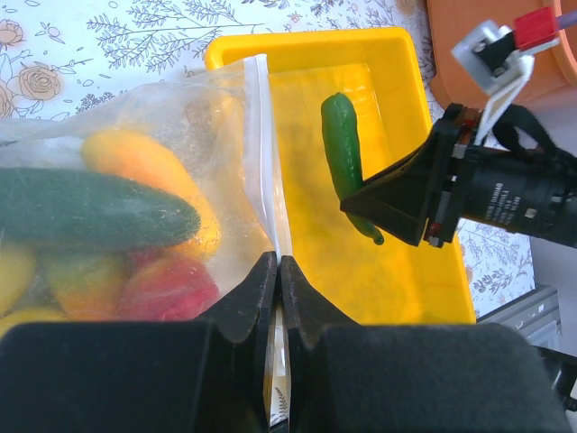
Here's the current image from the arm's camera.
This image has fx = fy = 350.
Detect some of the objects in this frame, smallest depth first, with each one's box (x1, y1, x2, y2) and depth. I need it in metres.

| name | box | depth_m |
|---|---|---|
| green cucumber | [321, 93, 384, 245] | 0.314 |
| yellow plastic tray | [206, 28, 475, 324] | 0.450 |

